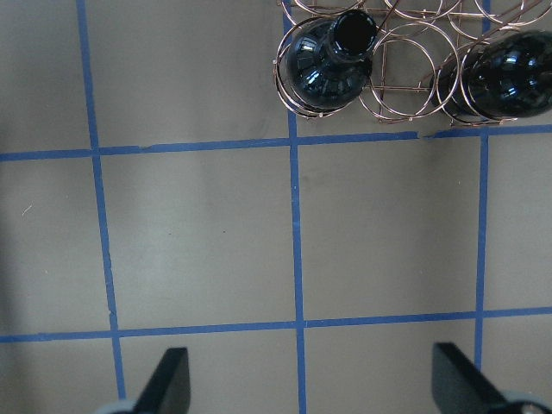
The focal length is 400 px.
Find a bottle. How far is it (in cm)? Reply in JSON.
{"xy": [506, 78], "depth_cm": 32.8}
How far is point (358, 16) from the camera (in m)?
0.228
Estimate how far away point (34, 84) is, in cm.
47.6
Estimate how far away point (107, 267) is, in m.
0.511
